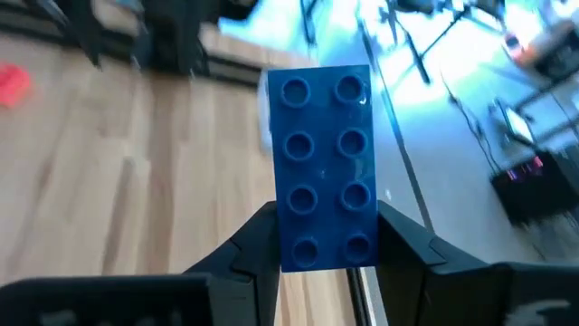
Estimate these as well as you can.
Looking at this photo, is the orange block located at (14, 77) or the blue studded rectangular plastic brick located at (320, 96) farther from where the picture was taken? The orange block.
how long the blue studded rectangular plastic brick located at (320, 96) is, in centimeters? Approx. 6.3 cm.
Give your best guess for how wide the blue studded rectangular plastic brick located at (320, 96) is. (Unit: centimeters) Approx. 3.1 cm.
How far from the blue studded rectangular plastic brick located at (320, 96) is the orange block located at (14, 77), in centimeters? Approx. 59.8 cm.
